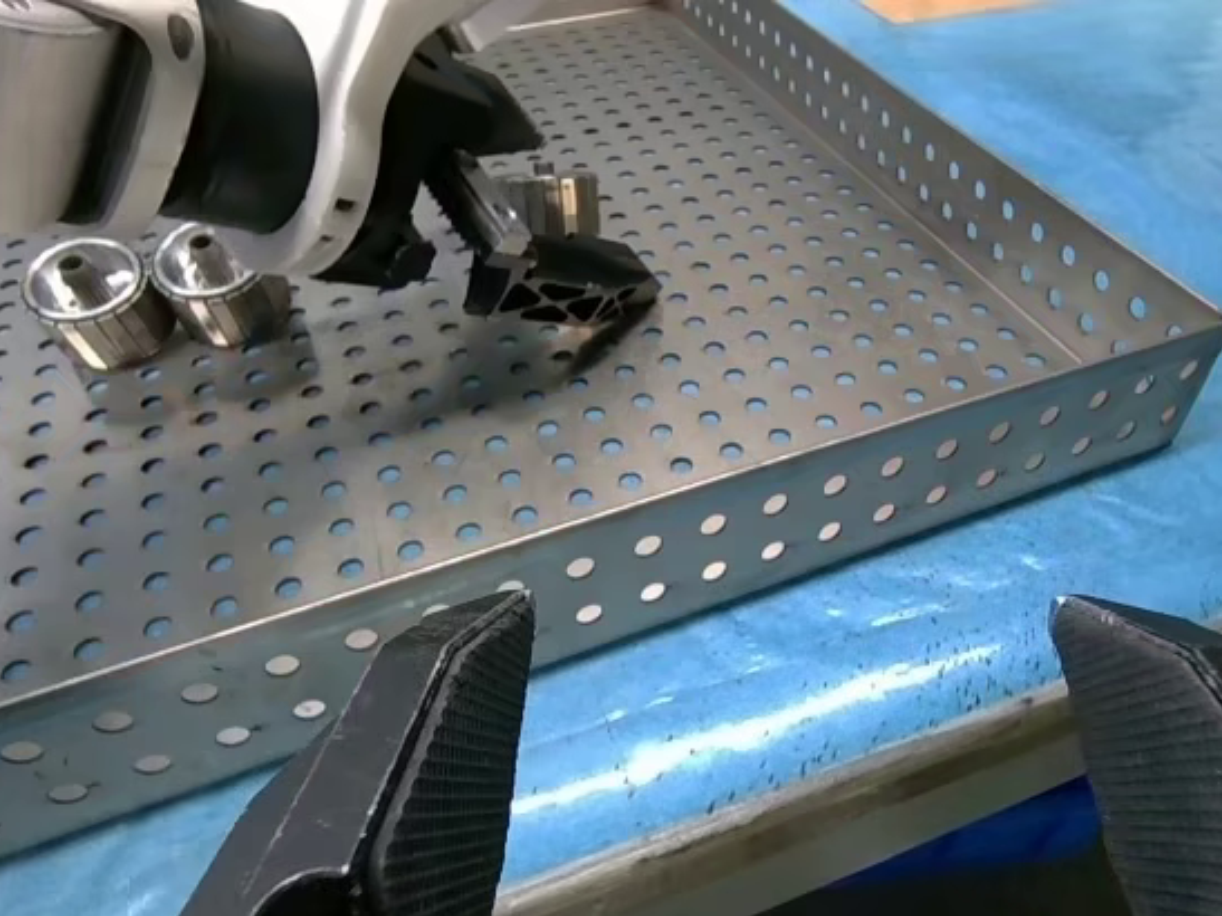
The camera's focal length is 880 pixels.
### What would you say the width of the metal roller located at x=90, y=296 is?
1.2 inches

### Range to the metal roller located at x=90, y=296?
10.2 inches

